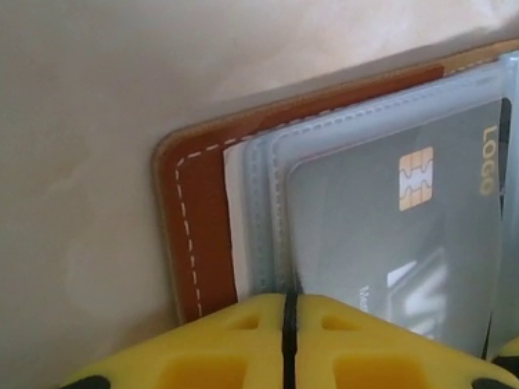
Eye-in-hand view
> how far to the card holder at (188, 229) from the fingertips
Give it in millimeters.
27
